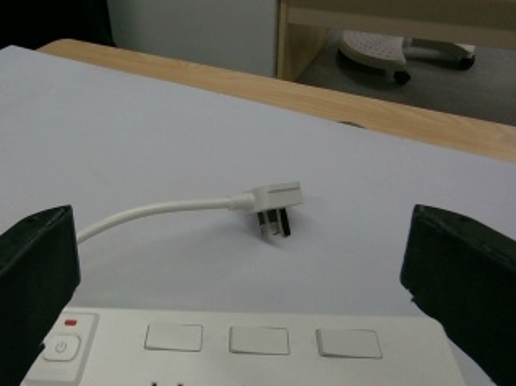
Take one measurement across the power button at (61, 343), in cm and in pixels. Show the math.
Actual size ≈ 1.3 cm
Endpoints: (61, 334), (61, 360)
Size in pixels = 360 - 334 = 26 px
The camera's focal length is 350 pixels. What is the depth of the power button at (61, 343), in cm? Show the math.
Distance from the camera = focal length * actual size / size in pixels = 350 * 1.3 / 26 = 17.5 cm
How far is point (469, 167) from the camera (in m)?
0.292
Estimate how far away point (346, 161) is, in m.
0.309
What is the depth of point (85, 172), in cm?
32.5
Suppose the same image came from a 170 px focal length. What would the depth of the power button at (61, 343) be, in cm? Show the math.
Distance from the camera = focal length * actual size / size in pixels = 170 * 1.3 / 26 = 8.5 cm
